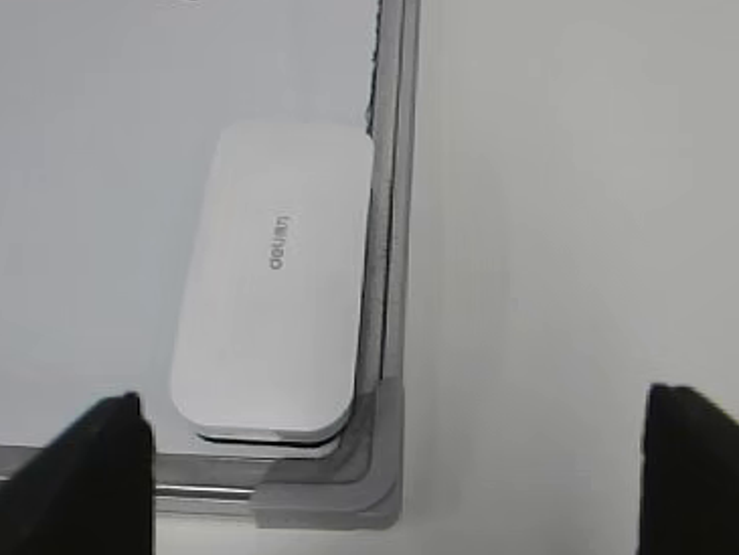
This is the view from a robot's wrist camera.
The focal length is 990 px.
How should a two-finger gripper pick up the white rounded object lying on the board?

Grip it across its long sides

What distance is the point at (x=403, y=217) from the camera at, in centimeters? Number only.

39.2

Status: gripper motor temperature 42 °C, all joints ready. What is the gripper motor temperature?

42 °C

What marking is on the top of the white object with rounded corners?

It has the brand name "deli" with Chinese characters printed in grey.

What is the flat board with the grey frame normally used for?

Writing with dry-erase markers

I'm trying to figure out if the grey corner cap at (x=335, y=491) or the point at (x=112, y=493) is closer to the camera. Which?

point at (x=112, y=493)

